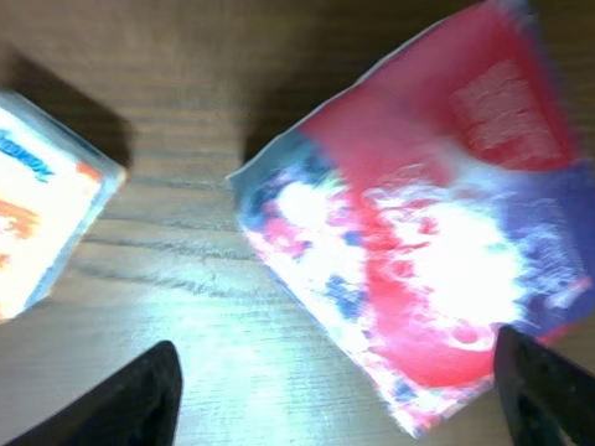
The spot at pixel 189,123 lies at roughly 17.9 cm from the camera.
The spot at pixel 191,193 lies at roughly 18.7 cm from the camera.
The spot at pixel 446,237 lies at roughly 13.5 cm from the camera.
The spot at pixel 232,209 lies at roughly 19.0 cm from the camera.
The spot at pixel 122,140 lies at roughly 17.8 cm from the camera.
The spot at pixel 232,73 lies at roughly 17.4 cm from the camera.
